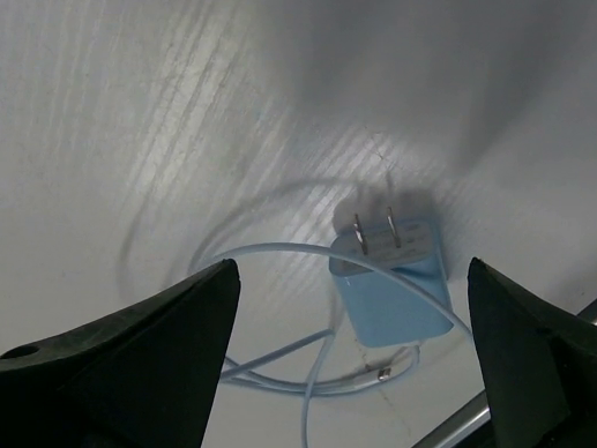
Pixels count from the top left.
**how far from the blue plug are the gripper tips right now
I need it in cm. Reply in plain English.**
Straight-line range from the fingertips to the blue plug: 4.0 centimeters.

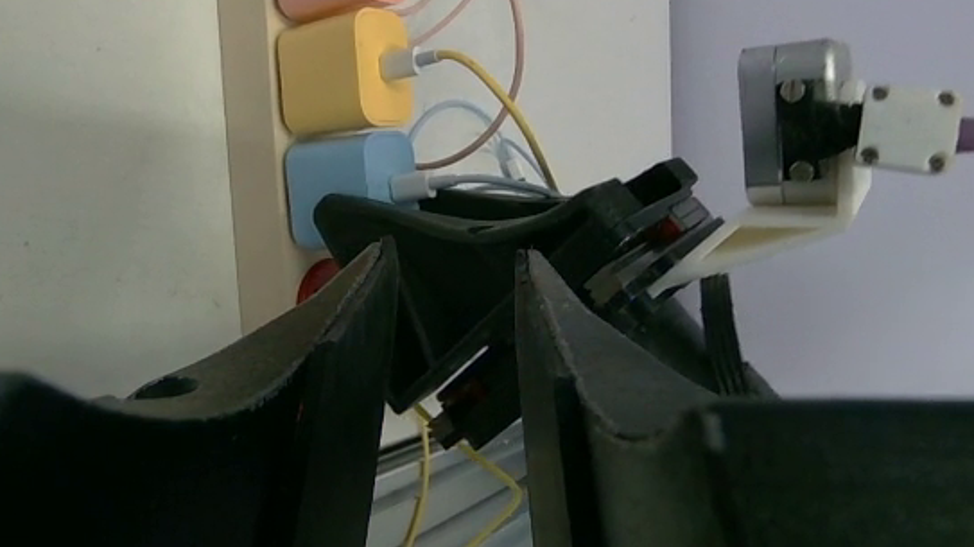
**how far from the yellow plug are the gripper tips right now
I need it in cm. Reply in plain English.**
Straight-line range from the fingertips to the yellow plug: 12.7 centimeters.

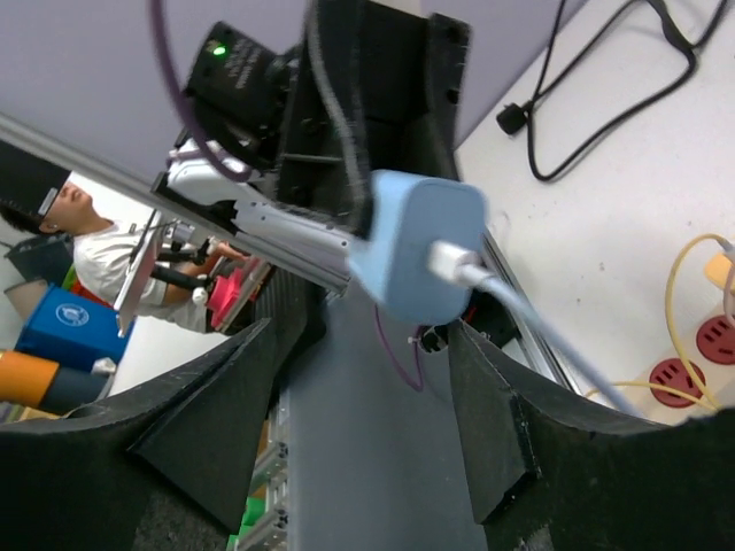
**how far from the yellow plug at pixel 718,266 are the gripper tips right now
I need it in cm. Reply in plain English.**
Straight-line range from the fingertips to the yellow plug at pixel 718,266: 27.2 centimeters.

